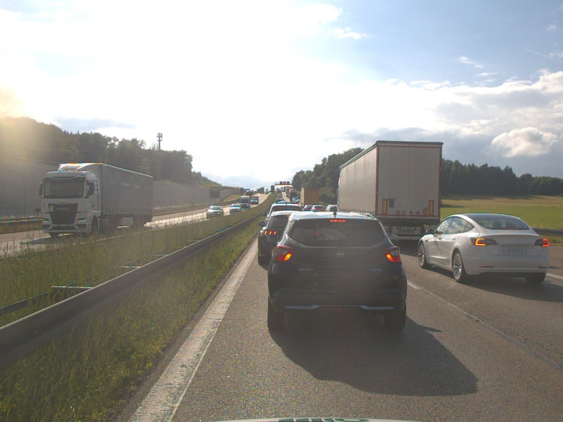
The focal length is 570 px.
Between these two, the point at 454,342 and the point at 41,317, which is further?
the point at 454,342

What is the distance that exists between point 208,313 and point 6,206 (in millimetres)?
49729

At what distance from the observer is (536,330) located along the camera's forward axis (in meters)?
7.26

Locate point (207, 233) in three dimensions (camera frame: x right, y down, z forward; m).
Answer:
(-1.99, 0.58, 15.37)

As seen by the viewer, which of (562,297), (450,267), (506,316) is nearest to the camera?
(506,316)

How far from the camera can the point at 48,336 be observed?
4.43m

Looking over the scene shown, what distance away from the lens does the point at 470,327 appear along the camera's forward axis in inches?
293

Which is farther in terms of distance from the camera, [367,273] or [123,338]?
[367,273]

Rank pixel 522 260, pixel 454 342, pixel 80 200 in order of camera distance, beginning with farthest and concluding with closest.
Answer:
1. pixel 80 200
2. pixel 522 260
3. pixel 454 342

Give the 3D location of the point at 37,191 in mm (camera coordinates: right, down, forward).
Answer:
(-24892, -1875, 58610)

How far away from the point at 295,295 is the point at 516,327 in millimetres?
3096

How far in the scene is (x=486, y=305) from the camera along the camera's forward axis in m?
9.15

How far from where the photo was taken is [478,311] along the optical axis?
28.4ft

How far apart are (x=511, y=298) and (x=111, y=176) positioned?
29.8 m

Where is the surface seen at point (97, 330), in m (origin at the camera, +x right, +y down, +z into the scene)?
(-1.74, 1.07, 5.42)

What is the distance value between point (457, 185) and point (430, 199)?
1.13 meters

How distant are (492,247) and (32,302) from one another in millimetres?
8934

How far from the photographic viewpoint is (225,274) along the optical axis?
41.8 feet

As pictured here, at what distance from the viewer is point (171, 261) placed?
9.46 metres

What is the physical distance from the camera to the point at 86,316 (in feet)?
17.1

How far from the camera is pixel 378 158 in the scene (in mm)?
21654

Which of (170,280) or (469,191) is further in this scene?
(469,191)

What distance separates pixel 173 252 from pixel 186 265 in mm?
1091
